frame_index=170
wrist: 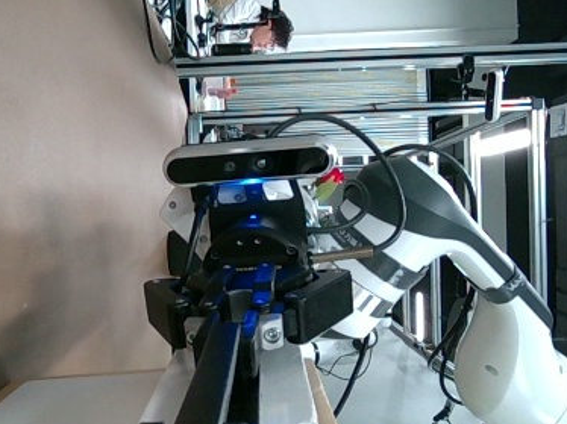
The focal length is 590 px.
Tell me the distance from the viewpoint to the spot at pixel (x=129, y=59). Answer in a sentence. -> In camera coordinates, the spot at pixel (x=129, y=59) has a depth of 874 mm.
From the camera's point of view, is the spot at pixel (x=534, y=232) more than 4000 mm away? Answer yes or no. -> No
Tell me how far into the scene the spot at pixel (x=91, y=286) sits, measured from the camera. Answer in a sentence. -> Looking through the camera, the spot at pixel (x=91, y=286) is about 610 mm away.
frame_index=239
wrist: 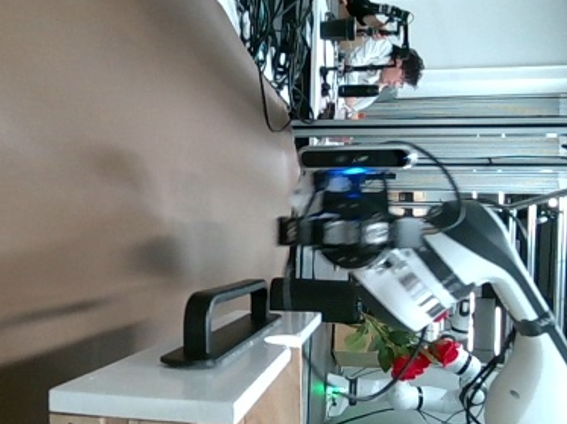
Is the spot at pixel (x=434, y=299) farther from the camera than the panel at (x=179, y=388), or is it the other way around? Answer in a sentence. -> In terms of distance to the camera, between the spot at pixel (x=434, y=299) and the panel at (x=179, y=388) the larger belongs to the spot at pixel (x=434, y=299).
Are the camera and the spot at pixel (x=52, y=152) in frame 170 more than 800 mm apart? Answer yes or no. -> No
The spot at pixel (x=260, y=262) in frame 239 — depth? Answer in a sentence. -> The camera is separated from the spot at pixel (x=260, y=262) in frame 239 by 1210 mm.
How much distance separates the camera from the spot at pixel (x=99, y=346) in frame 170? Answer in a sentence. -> The spot at pixel (x=99, y=346) in frame 170 lies at roughly 633 mm from the camera.
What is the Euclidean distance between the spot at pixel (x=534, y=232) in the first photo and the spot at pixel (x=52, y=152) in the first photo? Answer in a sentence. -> The vector from the spot at pixel (x=534, y=232) in the first photo to the spot at pixel (x=52, y=152) in the first photo has a length of 1924 mm.
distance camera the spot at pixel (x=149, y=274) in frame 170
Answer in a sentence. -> Measured from the camera, the spot at pixel (x=149, y=274) in frame 170 is 947 mm away.
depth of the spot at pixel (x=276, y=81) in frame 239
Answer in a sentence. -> Seen from the camera, the spot at pixel (x=276, y=81) in frame 239 lies at a depth of 1351 mm.
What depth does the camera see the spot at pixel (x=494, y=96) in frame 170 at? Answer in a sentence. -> From the look of it, the spot at pixel (x=494, y=96) in frame 170 is 1358 mm from the camera.
